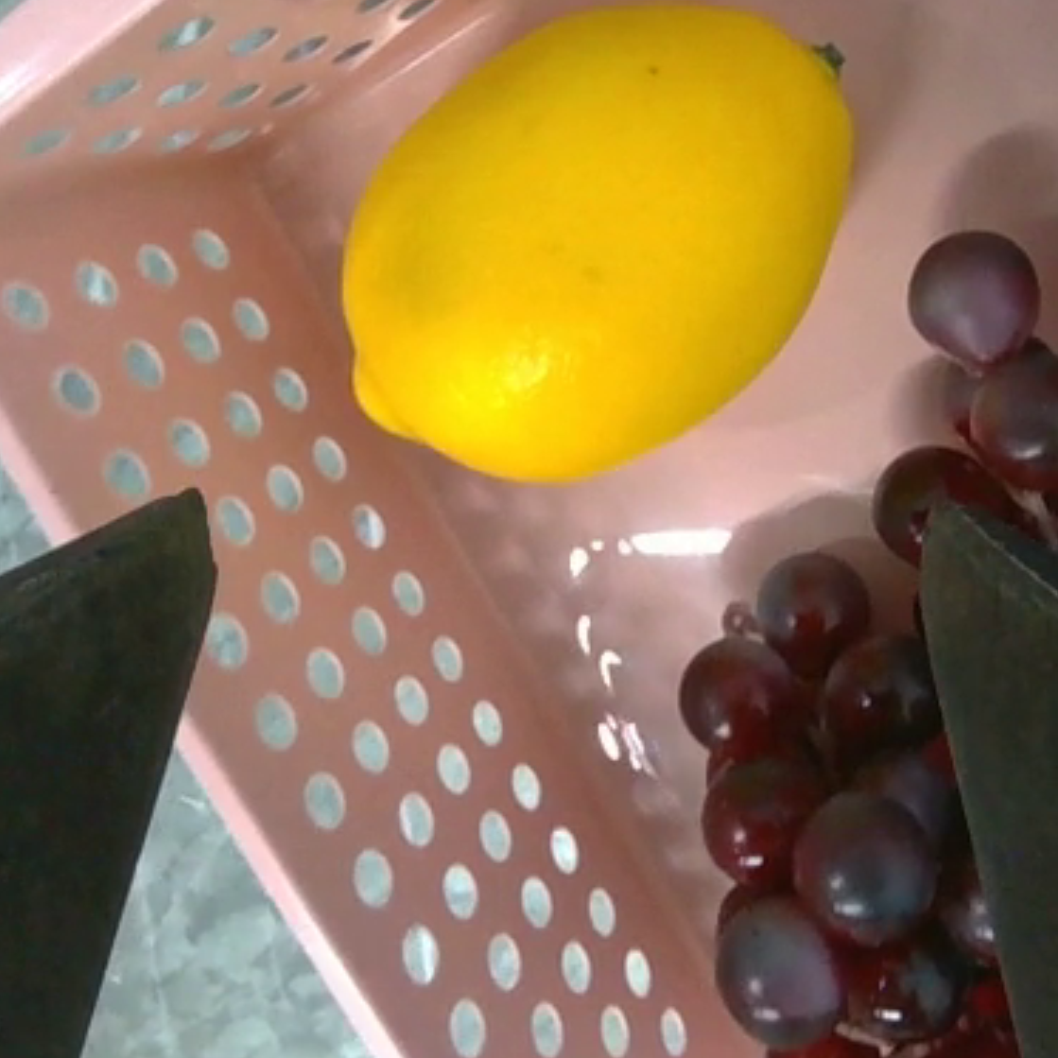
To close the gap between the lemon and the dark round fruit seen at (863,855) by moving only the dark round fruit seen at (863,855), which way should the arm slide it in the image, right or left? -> left
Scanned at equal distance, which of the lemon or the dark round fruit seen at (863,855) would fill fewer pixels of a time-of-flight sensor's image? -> the dark round fruit
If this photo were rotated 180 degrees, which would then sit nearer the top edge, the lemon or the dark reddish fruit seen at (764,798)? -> the dark reddish fruit
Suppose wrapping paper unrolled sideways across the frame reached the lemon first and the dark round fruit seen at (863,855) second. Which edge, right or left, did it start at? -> left
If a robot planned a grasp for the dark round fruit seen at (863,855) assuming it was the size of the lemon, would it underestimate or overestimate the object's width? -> overestimate
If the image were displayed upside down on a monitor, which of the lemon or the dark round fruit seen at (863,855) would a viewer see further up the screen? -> the dark round fruit
